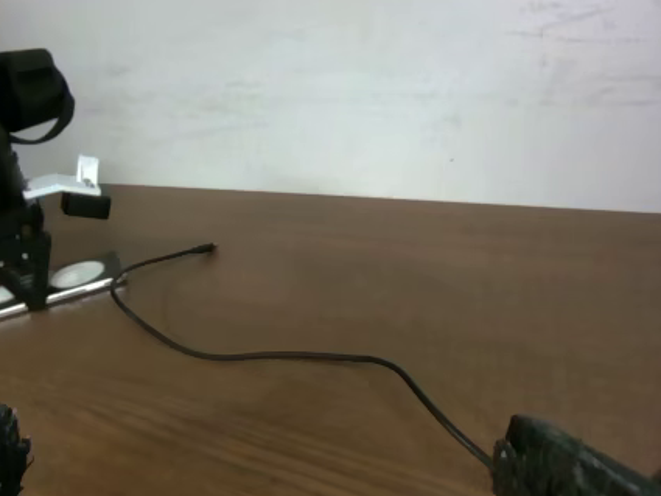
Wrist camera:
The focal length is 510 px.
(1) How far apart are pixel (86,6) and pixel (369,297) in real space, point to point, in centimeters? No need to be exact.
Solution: 56 centimeters
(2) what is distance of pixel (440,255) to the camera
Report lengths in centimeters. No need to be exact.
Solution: 52 centimeters
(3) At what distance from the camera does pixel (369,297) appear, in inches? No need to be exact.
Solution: 18 inches
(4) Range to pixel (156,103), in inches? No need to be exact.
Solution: 27 inches
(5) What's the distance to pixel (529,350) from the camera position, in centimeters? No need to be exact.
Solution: 39 centimeters
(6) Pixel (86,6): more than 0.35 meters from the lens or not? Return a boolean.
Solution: true
